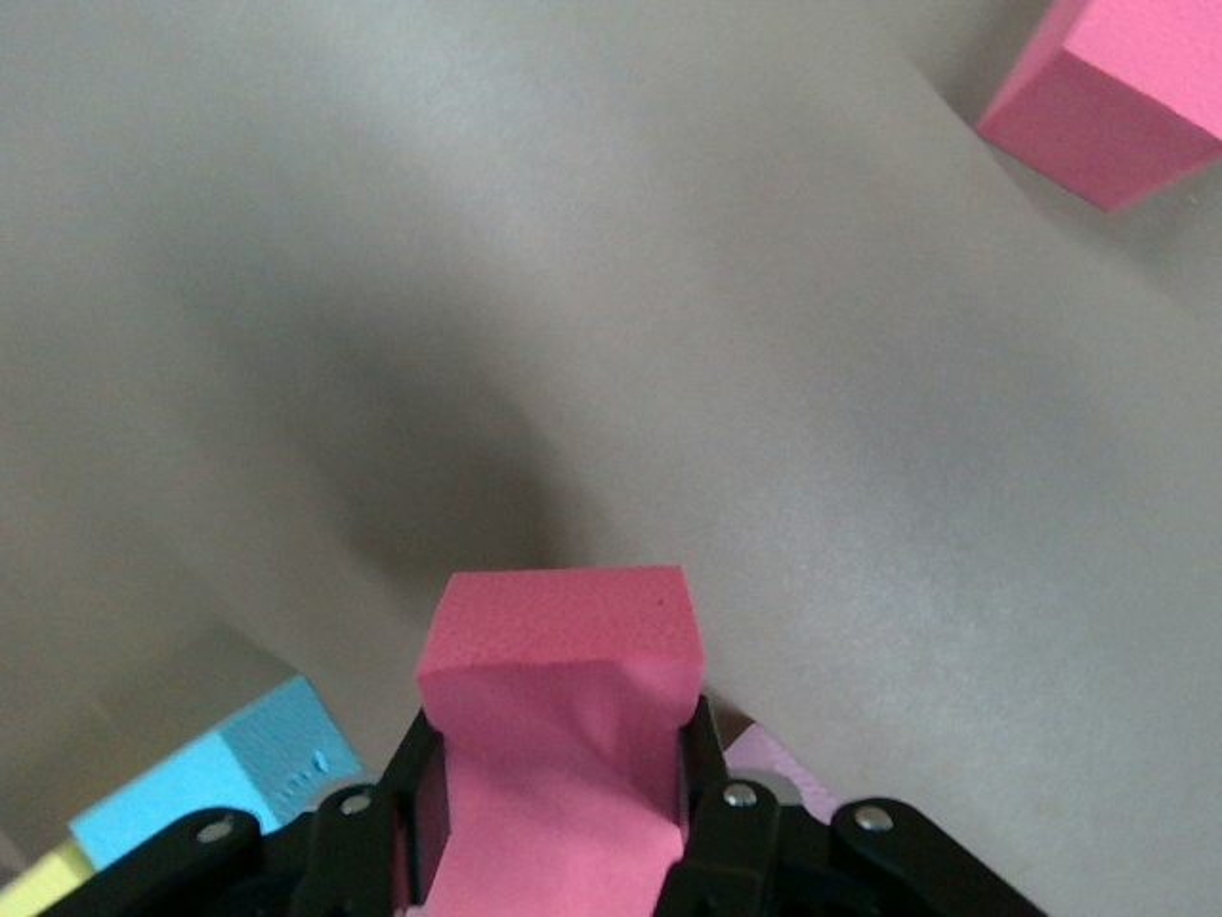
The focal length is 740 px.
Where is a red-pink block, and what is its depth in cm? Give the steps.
Position in the image: (558, 679)
Edges: (445, 742), (676, 742)
Apparent span = 676 - 445 = 231 px
True span ≈ 4.4 cm
Distance = focal length × true span / apparent span = 740 × 4.4 / 231 = 14.1 cm
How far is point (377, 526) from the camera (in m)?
0.30
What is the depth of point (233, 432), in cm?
29.9
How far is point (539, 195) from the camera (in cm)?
29.2
